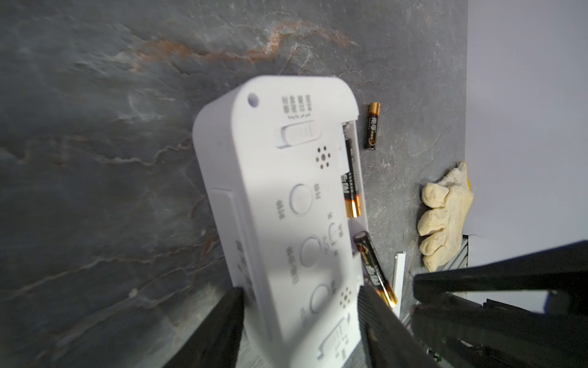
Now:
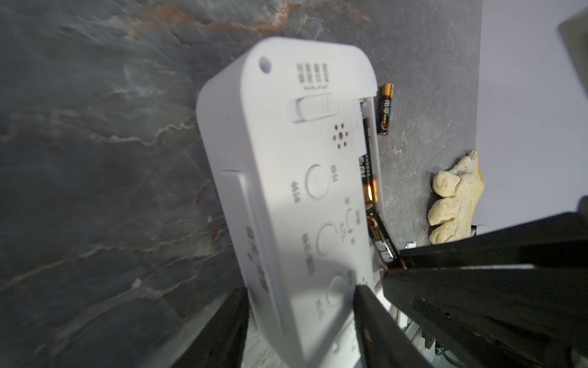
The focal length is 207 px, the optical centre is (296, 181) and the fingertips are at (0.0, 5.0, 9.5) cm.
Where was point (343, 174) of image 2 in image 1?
[325, 192]
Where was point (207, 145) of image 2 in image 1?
[201, 165]
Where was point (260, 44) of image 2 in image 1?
[249, 82]
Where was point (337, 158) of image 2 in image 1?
[319, 177]
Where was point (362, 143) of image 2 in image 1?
[345, 162]
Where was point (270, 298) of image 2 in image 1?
[258, 307]
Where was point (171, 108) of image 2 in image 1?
[170, 131]
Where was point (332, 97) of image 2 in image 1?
[315, 124]
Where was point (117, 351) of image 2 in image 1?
[113, 358]
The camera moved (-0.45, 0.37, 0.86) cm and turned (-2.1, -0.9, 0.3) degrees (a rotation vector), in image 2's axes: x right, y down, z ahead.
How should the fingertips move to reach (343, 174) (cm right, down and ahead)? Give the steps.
Match in image 1: (325, 192)
Lens distortion: small
Without the rotation = (325, 192) rotated by (2.1, 0.9, -0.3) degrees = (328, 184)
Shift in x = 328 - 343 = -15 px
Pixels from centre = 328 - 296 = 32 px
Depth = (focal length * move right - pixels from centre * move ahead) / shift = (207 * (-0.45) - 32 * 0.86) / (-15) = (-93.15 - 27.52) / (-15) = -120.67 / (-15) = 8.0 cm
Right of the camera = (x - centre x) * depth / focal length = (343 - 296) * 8.0 / 207 = 1.8 cm
Down from the camera = (y - centre y) * depth / focal length = (174 - 181) * 8.0 / 207 = -0.3 cm
Offset = (right, down, depth) - fingertips = (1.8, -0.3, 8.0) - (0.0, 5.0, 9.5) = (1.8, -5.3, -1.5) cm
Between the fingers? no
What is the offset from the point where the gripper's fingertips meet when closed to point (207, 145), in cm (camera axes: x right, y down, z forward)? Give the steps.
Match in image 1: (201, 165)
Lens distortion: small, but non-square pixels can throw off triangulation
Depth by eye ~ 8.7 cm
Right of the camera = (x - centre x) * depth / focal length = (207 - 296) * 8.7 / 207 = -3.7 cm
Down from the camera = (y - centre y) * depth / focal length = (145 - 181) * 8.7 / 207 = -1.5 cm
Offset = (right, down, depth) - fingertips = (-3.7, -1.5, 8.7) - (0.0, 5.0, 9.5) = (-3.7, -6.5, -0.8) cm
Between the fingers? no
